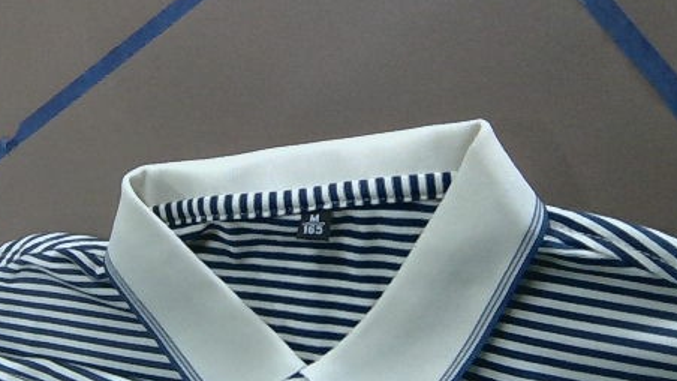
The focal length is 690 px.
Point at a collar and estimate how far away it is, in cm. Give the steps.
Pixel: (396, 365)
Opposite edges: (148, 322), (522, 270)
Size in pixels = sqrt((522 - 148)**2 + (322 - 270)**2) = 378 px
Real size ~ 16.0 cm
Depth = focal length * real size / size in pixels = 690 * 16.0 / 378 = 29.2 cm
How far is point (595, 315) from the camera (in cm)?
25.3
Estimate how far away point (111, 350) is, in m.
0.32
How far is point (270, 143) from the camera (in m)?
0.32
